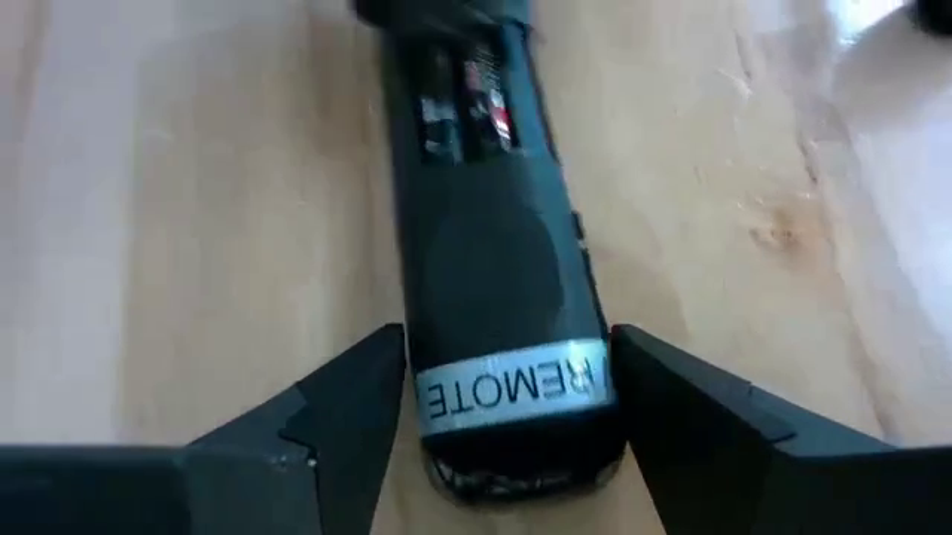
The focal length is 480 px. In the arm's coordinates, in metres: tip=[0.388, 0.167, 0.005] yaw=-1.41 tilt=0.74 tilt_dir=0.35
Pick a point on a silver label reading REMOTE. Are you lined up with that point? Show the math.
Silver label reading REMOTE: at (512, 390)
Going straight down, the gripper lands at: (519, 351)
Offset right in the picture ≈ 0.000 m
Offset up in the picture ≈ -0.010 m
Picture right, in the arm's axes = (cos(yaw), sin(yaw)) = (cos(-1.41), sin(-1.41)) = (0.160, -0.987)
Picture up, in the arm's axes = (-sin(yaw), cos(yaw)) = (0.987, 0.160)
Move = offset right × picture right + offset up × picture up = 0.000 × (0.160, -0.987) + (-0.010) × (0.987, 0.160) = (-0.010, -0.002) m
New position = tip + move = (0.388, 0.167) + (-0.010, -0.002) = (0.378, 0.165) m
Length of the move = √((-0.010)² + (-0.002)²) = 0.010 m
Lined up (within 0.02 m)? 0.010 < 0.02, so yes
